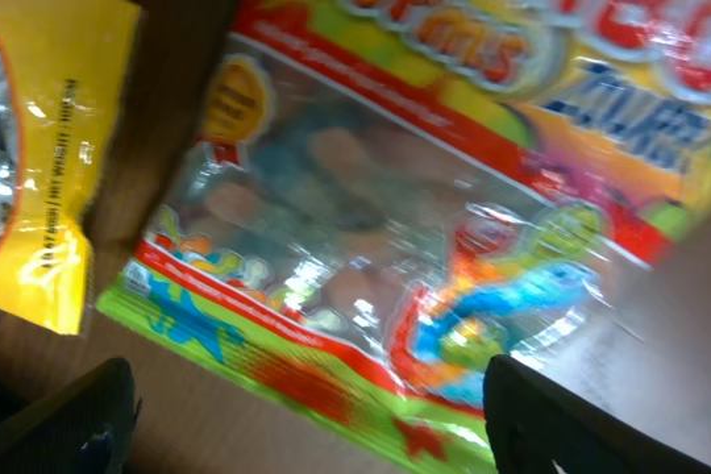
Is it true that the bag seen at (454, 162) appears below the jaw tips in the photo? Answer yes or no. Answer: No.
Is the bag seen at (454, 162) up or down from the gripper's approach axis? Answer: In the gripper frame, pointing straight at the bag seen at (454, 162) requires the gripper to move up.
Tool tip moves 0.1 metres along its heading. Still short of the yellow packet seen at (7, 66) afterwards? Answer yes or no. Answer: No
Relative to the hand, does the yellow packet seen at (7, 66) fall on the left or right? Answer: I'm going with left.
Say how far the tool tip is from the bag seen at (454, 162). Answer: That's about 2.7 inches.
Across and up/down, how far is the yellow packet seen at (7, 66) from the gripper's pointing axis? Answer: Move the gripper 3.2 inches left and 2.6 inches up.
